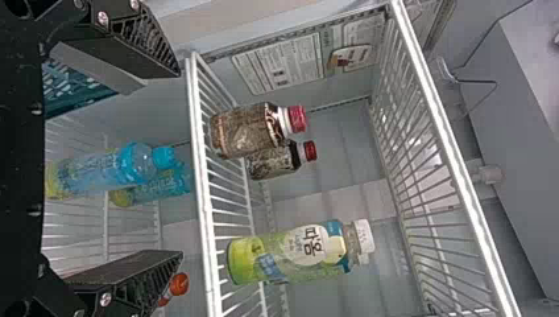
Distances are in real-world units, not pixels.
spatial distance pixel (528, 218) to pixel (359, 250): 15 inches
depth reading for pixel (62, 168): 16 inches
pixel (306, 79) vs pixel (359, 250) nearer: Pixel (359, 250)
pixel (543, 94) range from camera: 17 inches
